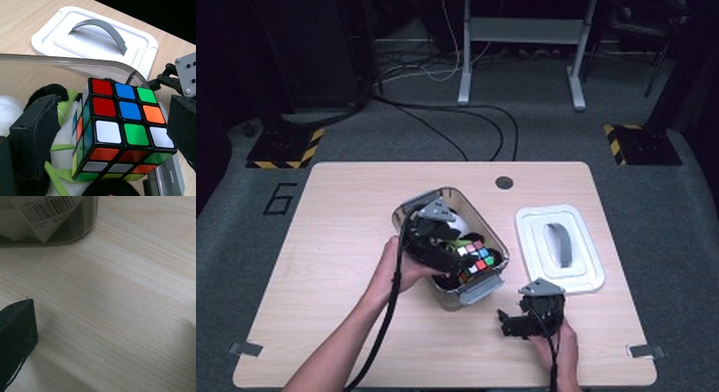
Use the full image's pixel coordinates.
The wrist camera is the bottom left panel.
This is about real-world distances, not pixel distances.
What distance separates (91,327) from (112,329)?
0.012 meters

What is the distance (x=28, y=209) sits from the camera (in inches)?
3.71

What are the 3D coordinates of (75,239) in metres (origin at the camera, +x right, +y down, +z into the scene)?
(-0.016, -0.039, 0.128)

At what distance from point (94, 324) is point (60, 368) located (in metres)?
0.029

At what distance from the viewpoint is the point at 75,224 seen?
114 millimetres

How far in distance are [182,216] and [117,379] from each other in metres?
0.129

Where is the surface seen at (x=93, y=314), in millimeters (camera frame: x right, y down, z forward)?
(-3, 12, 103)

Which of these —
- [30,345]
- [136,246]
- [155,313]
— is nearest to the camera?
[30,345]

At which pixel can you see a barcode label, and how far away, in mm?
(47, 211), 97 mm

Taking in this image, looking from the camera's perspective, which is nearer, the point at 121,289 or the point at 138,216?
the point at 121,289

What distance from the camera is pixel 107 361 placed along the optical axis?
91 mm

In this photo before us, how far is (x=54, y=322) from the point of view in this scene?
0.334ft

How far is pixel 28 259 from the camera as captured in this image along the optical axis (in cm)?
12.3

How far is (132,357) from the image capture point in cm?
9.2

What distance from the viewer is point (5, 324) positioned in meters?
0.062

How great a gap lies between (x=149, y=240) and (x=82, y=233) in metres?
0.048

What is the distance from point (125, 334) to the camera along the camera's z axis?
0.097 m

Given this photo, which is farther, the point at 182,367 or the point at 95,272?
the point at 95,272
